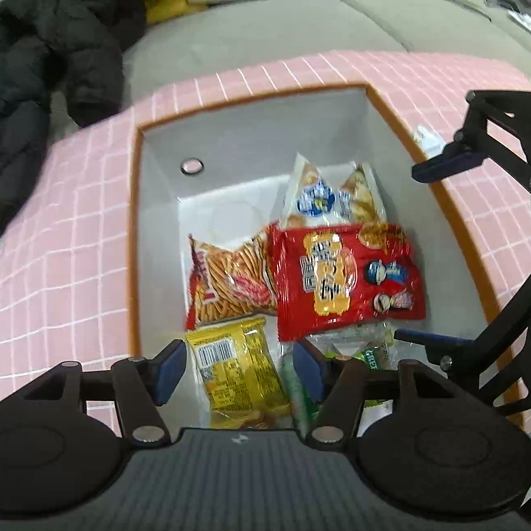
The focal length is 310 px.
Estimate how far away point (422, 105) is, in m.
0.347
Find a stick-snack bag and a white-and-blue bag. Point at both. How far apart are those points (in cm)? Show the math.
Stick-snack bag: at (230, 281), depth ≈ 23.8 cm
White-and-blue bag: at (331, 196), depth ≈ 24.0 cm
Offset across the image ≈ 11.0 cm
Depth offset = 24.0 − 23.8 = 0.2 cm
Distance = √(offset across the image² + depth offset²) = √(11.0² + 0.2²) = 11.0 cm
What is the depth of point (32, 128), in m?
0.392
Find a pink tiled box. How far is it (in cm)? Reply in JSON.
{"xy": [74, 253], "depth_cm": 32.2}
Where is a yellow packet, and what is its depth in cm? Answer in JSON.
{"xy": [237, 367], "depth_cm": 23.5}
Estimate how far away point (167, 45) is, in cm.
52.4
